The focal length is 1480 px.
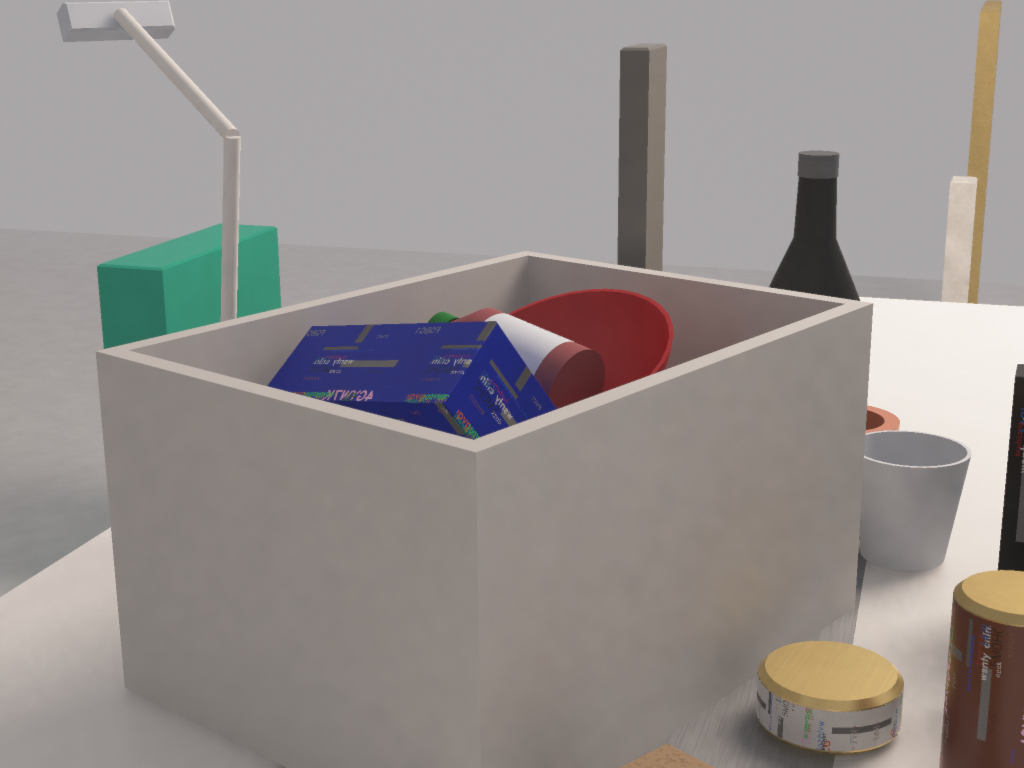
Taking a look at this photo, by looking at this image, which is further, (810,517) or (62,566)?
(62,566)

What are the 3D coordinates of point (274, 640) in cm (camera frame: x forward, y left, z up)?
(82.6, 13.2, -14.3)

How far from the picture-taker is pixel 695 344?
3.511ft

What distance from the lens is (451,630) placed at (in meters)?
0.730

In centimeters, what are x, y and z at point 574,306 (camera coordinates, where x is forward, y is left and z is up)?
(104.9, -4.4, 5.5)

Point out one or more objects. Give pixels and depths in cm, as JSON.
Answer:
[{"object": "cup", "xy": [910, 497], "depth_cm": 108.3}]

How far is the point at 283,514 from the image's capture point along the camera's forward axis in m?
0.796

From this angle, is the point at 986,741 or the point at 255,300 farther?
the point at 255,300

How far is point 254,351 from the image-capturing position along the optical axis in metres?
0.956

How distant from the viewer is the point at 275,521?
0.802 meters

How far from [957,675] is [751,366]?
0.693 ft

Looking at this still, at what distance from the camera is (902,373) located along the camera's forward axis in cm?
164.2

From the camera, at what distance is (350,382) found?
888 millimetres

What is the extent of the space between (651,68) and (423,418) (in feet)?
4.787

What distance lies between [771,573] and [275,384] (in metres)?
0.336

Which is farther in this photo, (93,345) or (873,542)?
(93,345)

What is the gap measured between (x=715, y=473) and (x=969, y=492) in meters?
0.495

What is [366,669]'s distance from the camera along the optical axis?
2.556 feet
